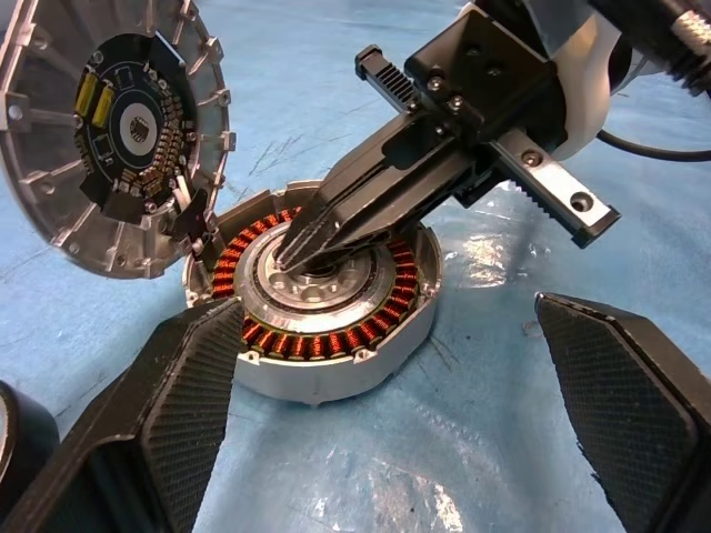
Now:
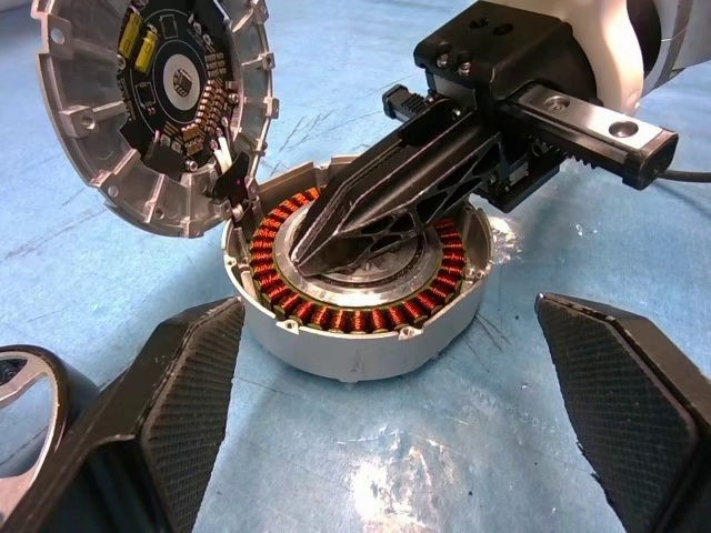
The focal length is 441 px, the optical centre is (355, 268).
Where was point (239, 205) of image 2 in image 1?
[199, 239]
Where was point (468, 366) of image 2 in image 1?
[417, 386]
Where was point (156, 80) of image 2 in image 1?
[113, 131]
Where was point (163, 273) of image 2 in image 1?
[129, 299]
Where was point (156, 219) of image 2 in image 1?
[117, 266]
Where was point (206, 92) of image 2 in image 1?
[163, 135]
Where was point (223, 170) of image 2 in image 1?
[182, 207]
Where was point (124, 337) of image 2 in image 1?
[91, 365]
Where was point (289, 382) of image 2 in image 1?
[245, 405]
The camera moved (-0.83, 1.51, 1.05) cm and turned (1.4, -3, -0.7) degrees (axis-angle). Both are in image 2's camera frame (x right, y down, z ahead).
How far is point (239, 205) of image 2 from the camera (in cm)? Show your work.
In image 1: (199, 239)
Lens distortion: small
Without the rotation = (199, 239) rotated by (-1.4, 3, 0.7) degrees = (225, 248)
Shift in y = 248 - 205 = 43 px
Pixels from centre = 248 - 268 = -20 px
Depth = (focal length * move down - pixels from centre * move ahead) / shift = (441 * 1.51 - (-20) * 1.05) / 43 = (665.91 - (-21)) / 43 = 686.91 / 43 = 16.0 cm
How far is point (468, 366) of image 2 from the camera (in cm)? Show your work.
In image 1: (417, 386)
Lens distortion: small
Without the rotation = (417, 386) rotated by (-1.4, 3, 0.7) degrees = (440, 400)
Shift in y = 400 - 366 = 34 px
Pixels from centre = 400 - 268 = 132 px
Depth = (focal length * move down - pixels from centre * move ahead) / shift = (441 * 1.51 - 132 * 1.05) / 34 = (665.91 - 138.6) / 34 = 527.31 / 34 = 15.5 cm
